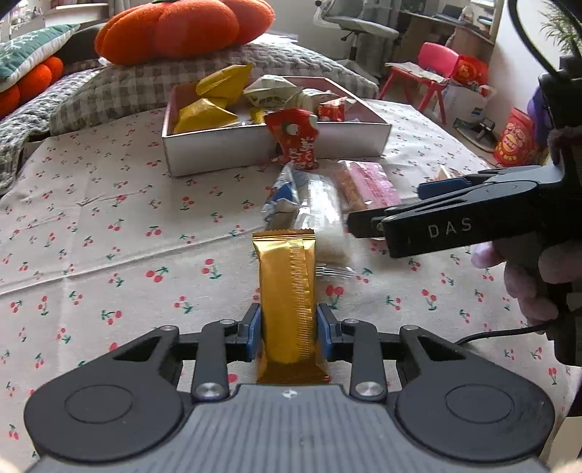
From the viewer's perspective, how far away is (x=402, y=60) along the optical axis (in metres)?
1.743

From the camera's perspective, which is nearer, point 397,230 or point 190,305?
point 397,230

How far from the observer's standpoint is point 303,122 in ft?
0.740

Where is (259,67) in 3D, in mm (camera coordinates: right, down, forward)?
(-51, -317, 400)

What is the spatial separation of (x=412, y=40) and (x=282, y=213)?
2.443 meters

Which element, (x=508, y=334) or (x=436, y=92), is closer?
(x=508, y=334)

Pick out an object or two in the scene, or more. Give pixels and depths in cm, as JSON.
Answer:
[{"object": "gold foil snack bar", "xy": [287, 302], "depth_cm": 13.2}]

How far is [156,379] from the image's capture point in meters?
0.060

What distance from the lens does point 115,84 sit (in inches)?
12.63

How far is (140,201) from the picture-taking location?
23.1cm

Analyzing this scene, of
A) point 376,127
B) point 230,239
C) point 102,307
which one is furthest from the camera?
point 376,127

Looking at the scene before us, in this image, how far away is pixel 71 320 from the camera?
14.6 centimetres

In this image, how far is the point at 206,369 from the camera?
6.9 cm

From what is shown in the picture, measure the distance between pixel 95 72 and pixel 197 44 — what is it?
456mm

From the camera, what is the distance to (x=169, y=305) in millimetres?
168

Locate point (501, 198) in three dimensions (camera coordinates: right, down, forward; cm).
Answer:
(9.1, -2.1, 8.9)

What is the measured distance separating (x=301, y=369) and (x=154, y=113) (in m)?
0.420

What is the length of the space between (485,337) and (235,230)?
21.9cm
